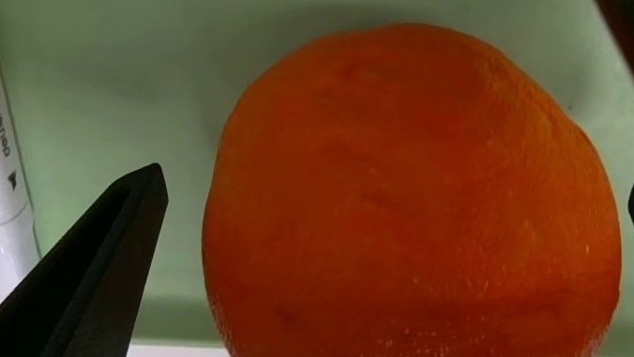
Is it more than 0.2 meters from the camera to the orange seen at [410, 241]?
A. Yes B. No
B. No
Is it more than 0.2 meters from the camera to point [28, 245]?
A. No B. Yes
A. No
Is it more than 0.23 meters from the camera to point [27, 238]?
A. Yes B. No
B. No
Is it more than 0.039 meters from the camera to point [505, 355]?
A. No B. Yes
B. Yes
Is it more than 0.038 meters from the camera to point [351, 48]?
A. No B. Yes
B. Yes
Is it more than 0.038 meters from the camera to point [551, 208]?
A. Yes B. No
A. Yes
